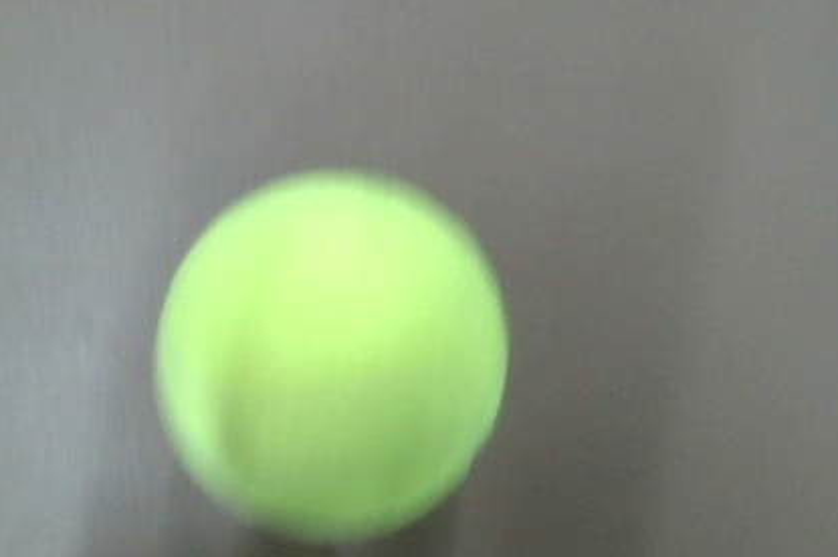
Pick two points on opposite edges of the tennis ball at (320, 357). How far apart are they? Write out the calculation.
Real span ~ 7.2 cm
Endpoints: (156, 357), (505, 357)
Span in pixels = 505 - 156 = 349 px
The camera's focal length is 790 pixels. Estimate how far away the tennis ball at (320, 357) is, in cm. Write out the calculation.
Depth = focal length * real span / span in pixels = 790 * 7.2 / 349 = 16.3 cm
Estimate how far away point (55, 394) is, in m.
0.166
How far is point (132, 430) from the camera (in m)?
0.167
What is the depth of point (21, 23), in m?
0.171
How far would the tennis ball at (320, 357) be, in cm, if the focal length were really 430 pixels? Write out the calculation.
Depth = focal length * real span / span in pixels = 430 * 7.2 / 349 = 8.9 cm
